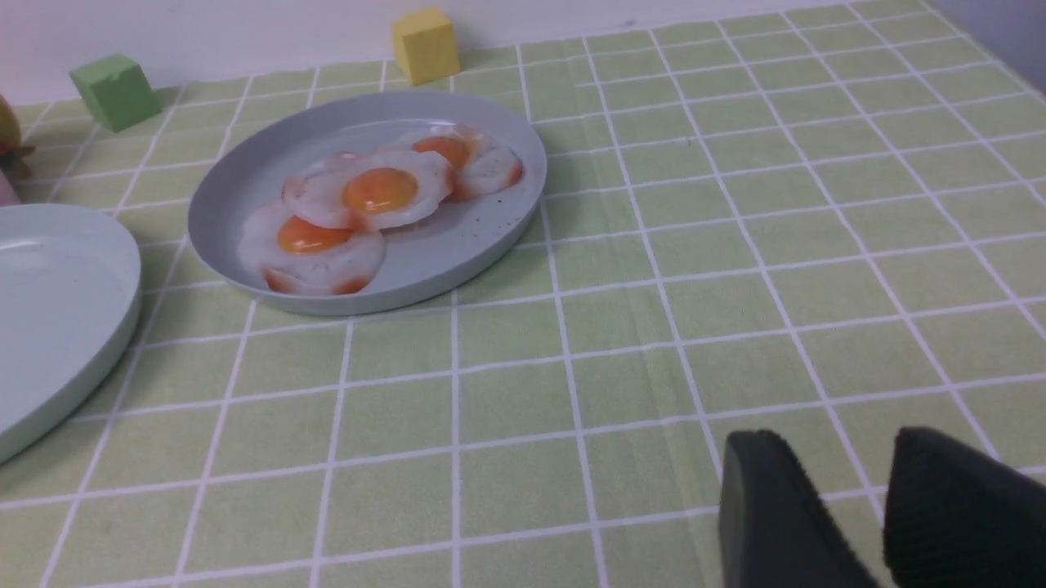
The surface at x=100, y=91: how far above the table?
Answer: 2.8 cm
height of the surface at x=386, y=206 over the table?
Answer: 1.9 cm
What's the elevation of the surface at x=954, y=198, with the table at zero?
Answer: 0.0 cm
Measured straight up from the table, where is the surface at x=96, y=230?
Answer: 1.5 cm
